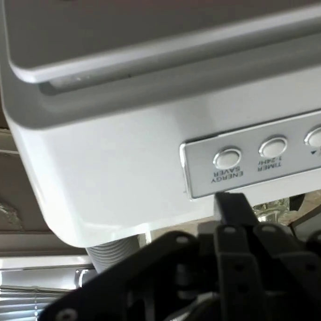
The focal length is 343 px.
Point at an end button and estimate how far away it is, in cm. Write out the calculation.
Pixel: (228, 159)
Edge pixels: (213, 161), (240, 157)
Size in the image = sqrt((240 - 213)^2 + (161 - 157)^2) = 27 px
Physical size: about 1.5 cm
Depth = focal length * physical size / size in the image = 343 * 1.5 / 27 = 19.1 cm
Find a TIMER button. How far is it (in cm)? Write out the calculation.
Pixel: (273, 148)
Edge pixels: (259, 153), (286, 143)
Size in the image = sqrt((286 - 259)^2 + (153 - 143)^2) = 29 px
Physical size: about 1.5 cm
Depth = focal length * physical size / size in the image = 343 * 1.5 / 29 = 17.7 cm
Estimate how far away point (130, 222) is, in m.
0.209
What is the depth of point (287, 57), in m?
0.155
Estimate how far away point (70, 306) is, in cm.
8.9
